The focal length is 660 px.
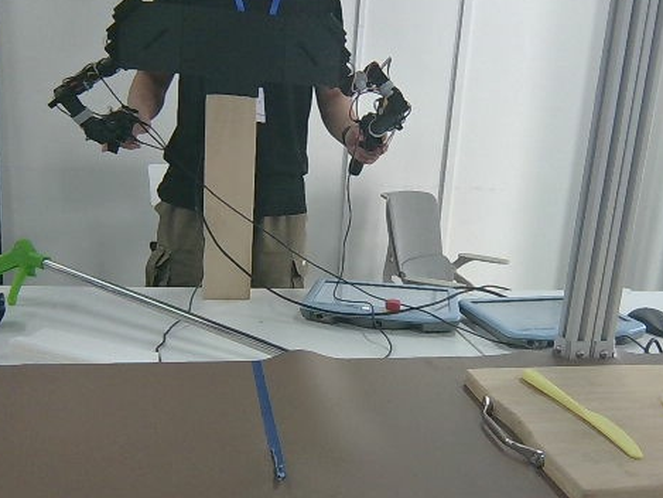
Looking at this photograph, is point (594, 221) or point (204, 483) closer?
point (204, 483)

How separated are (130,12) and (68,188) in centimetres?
139.3

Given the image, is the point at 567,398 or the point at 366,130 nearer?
the point at 567,398

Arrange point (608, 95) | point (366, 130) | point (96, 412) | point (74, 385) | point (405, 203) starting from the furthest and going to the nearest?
point (405, 203) → point (366, 130) → point (608, 95) → point (74, 385) → point (96, 412)

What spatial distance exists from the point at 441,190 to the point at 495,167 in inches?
9.99

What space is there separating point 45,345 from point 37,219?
157.0cm

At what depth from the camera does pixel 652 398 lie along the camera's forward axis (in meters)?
0.64

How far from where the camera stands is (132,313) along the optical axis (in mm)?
1199

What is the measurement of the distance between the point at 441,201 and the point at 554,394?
218.1 cm

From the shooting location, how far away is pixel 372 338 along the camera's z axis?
112.3cm

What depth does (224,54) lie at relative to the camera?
122.7 centimetres

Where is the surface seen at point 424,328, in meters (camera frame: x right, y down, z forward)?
(0.169, 0.145, 1.177)

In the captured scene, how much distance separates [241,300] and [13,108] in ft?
4.97

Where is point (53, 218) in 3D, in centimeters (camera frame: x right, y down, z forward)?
(-100.9, -10.9, 244.8)

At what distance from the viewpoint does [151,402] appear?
0.61m

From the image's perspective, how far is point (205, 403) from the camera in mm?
612

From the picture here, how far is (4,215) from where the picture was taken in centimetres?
241.8

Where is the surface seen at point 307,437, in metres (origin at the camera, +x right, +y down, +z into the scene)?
(-0.021, 0.161, 0.557)

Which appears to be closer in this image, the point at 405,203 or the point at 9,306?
the point at 9,306

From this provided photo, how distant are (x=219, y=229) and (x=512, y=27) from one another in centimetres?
188.6

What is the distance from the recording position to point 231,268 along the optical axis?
1.30 metres

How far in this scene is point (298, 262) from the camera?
69.28 inches

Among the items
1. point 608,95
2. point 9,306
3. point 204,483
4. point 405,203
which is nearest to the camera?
point 204,483
